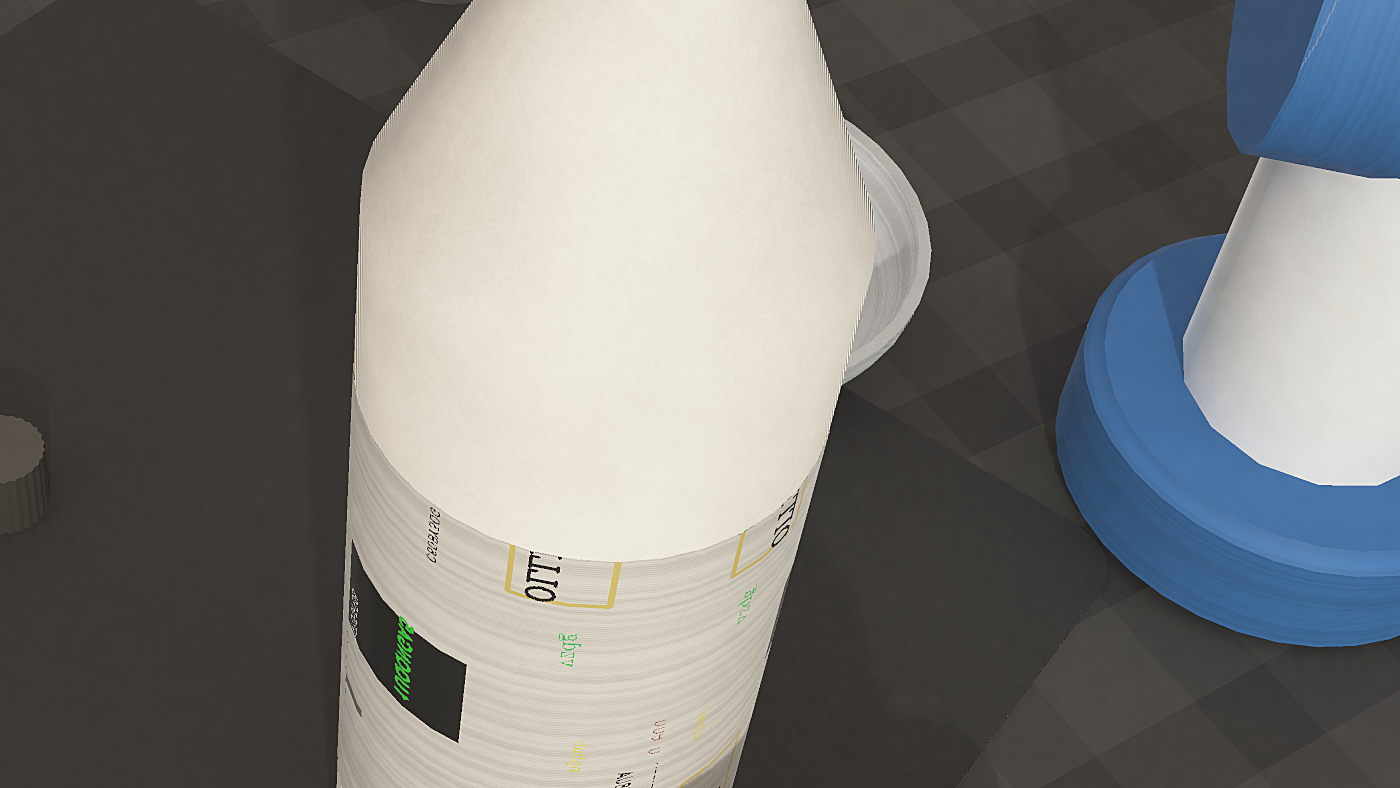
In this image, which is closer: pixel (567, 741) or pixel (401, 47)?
pixel (567, 741)

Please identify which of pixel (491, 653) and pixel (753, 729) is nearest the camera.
pixel (491, 653)

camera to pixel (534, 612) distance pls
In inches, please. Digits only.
14.1

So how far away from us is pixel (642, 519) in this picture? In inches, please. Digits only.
13.5

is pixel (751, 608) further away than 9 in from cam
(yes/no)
yes

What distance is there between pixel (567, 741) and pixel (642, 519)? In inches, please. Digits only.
2.3

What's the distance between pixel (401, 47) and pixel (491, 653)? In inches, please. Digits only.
12.2

